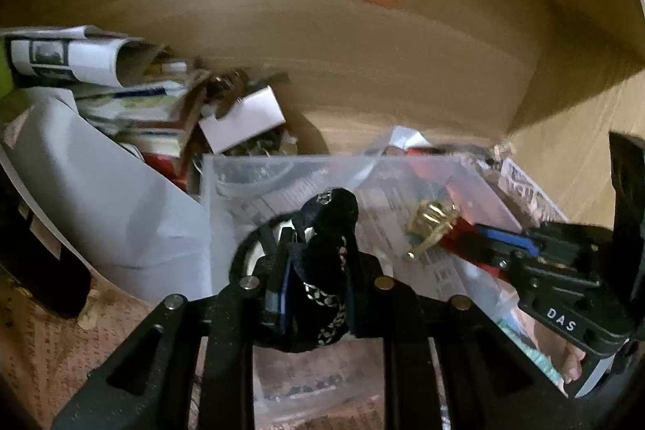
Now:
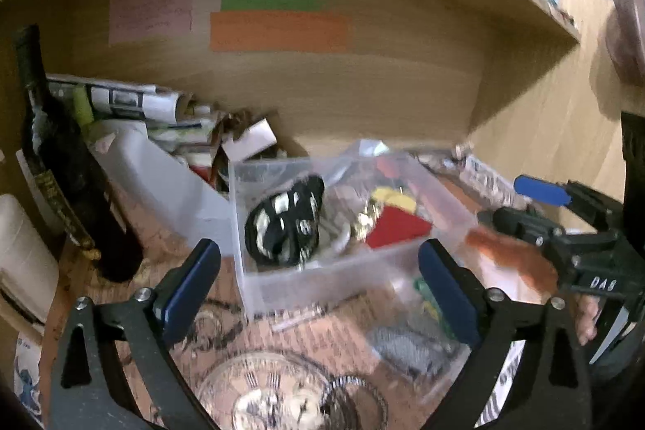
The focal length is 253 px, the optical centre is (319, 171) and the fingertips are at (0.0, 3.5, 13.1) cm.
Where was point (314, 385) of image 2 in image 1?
out of view
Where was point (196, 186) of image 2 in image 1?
[155, 187]
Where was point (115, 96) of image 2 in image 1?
[35, 49]
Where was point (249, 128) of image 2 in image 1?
[244, 98]
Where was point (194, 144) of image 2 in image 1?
[150, 123]
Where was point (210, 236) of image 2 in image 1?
[176, 266]
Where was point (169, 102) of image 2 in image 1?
[106, 52]
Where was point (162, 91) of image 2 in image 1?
[104, 37]
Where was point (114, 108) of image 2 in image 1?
[37, 68]
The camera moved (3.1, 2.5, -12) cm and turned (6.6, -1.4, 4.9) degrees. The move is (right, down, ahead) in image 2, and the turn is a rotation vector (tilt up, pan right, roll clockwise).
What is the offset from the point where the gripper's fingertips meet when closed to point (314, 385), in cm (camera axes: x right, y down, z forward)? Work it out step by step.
Match in image 1: out of view, so can't triangulate
Depth ≈ 15.5 cm
Right of the camera ≈ -0.4 cm
Down from the camera ≈ 17.9 cm
From the fingertips = (right, down, depth) − fingertips = (-0.4, 17.9, 15.5) − (0.0, 3.5, 13.1) = (-0.4, 14.4, 2.4) cm
Is that point where the fingertips would close? no
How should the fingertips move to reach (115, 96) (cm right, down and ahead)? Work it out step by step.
Match in image 1: (35, 49)
Lens distortion: too large to triangulate
Depth ≈ 19.7 cm
Right of the camera ≈ -22.1 cm
Down from the camera ≈ -8.1 cm
From the fingertips = (right, down, depth) − fingertips = (-22.1, -8.1, 19.7) − (0.0, 3.5, 13.1) = (-22.1, -11.6, 6.6) cm
Is that point where the fingertips would close? no
